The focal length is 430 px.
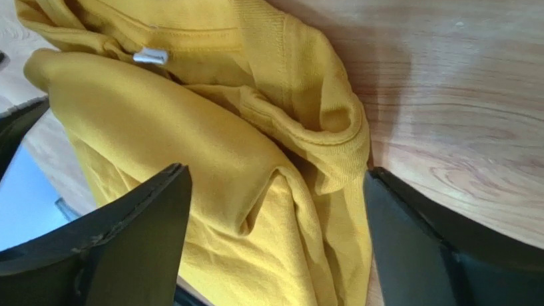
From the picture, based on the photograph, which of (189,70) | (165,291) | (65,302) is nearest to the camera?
(65,302)

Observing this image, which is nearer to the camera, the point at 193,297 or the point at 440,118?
the point at 440,118

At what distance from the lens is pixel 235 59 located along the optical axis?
18.1 cm

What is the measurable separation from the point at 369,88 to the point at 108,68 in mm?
136

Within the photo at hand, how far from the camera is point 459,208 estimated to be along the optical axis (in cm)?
16.5

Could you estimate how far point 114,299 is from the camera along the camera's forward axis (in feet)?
0.282

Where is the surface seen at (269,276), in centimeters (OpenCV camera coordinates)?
(-0.1, 6.1, 21.9)

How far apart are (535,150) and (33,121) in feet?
0.853

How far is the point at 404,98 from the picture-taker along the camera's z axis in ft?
0.482

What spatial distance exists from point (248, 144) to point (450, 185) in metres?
0.077

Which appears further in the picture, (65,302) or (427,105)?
(427,105)

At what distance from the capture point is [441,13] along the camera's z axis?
119mm

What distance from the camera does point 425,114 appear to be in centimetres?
14.6

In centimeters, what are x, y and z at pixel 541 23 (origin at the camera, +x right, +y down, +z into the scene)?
(6.8, -3.3, 10.4)

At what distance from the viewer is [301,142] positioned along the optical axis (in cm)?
15.9

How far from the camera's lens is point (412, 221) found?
9.4 cm

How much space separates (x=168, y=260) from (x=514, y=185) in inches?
4.44

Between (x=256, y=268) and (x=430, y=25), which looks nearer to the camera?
(x=430, y=25)

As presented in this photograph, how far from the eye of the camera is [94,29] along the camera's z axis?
0.766ft

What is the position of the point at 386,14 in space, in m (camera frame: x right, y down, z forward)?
(0.036, -0.043, 0.130)

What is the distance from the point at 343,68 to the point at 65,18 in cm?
17.0

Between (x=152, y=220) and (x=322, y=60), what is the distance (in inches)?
3.13

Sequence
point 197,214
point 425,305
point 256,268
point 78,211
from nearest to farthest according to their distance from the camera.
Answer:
point 425,305 < point 197,214 < point 256,268 < point 78,211
